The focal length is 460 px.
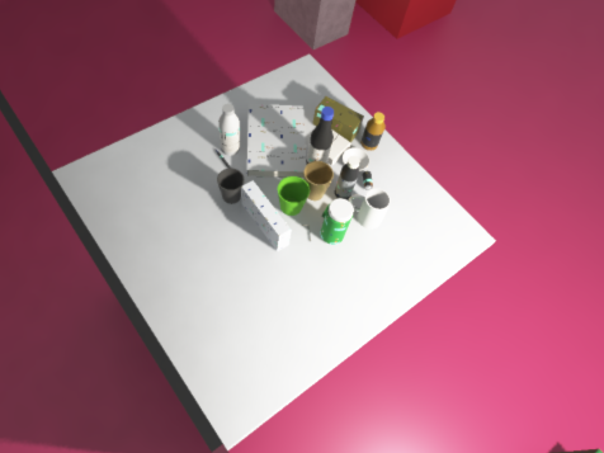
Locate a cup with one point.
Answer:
(292, 193)

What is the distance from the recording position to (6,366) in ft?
5.81

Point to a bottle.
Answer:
(347, 178)

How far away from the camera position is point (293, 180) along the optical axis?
1.23 metres

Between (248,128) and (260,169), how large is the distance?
0.482 feet

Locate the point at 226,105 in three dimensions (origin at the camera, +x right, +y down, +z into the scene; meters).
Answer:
(-0.195, -0.311, 1.203)

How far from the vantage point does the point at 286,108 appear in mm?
1398

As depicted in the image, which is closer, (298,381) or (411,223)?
(298,381)

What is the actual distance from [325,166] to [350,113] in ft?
0.73

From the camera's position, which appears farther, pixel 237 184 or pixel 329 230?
pixel 237 184

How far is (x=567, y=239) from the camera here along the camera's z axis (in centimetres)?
233.4

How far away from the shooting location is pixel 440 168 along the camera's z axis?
2466mm

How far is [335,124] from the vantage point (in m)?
1.36

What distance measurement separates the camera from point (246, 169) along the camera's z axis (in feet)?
4.31

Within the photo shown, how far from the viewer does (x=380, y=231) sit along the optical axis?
126.2 centimetres

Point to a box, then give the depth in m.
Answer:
(265, 216), 1.149 m

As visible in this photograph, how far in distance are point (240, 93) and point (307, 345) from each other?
0.81 m

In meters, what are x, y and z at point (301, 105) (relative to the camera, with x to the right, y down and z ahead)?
(-0.002, -0.375, 1.450)

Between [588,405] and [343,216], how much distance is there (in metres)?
1.58

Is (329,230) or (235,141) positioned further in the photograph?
(235,141)
